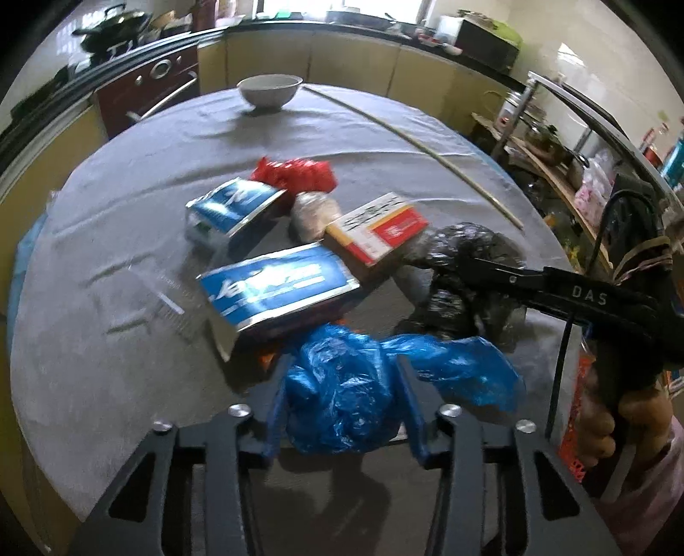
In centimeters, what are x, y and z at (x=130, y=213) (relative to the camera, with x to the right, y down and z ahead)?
(-24.6, -9.4, 22.3)

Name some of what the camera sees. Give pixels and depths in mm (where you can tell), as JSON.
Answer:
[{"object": "crumpled blue plastic bag", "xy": [342, 397], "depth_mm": 101}, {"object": "dark red oven", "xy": [149, 94]}, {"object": "long pale stick", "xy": [427, 149], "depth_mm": 374}, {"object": "pale crumpled wrapper", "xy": [314, 213], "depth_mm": 207}, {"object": "grey-clothed round table", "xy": [128, 223], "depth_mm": 215}, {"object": "grey bowl", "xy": [269, 90], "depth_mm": 327}]

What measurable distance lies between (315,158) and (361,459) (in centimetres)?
33.2

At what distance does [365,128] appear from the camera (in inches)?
15.05

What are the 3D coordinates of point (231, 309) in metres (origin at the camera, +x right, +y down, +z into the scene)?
(-0.055, 0.008, 0.125)

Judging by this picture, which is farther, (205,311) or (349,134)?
(349,134)

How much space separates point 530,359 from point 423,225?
17.5cm

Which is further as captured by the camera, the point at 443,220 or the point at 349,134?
the point at 349,134

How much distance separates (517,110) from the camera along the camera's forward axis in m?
0.615

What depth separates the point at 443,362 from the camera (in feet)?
0.396

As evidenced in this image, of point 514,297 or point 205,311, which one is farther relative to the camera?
point 205,311

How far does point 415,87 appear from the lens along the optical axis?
40.57 inches

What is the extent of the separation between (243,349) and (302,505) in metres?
0.112

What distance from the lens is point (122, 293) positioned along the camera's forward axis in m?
0.178

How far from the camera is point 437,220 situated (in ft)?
0.930

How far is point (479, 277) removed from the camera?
0.510 feet

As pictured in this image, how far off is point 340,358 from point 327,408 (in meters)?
0.024

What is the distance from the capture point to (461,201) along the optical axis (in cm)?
31.8
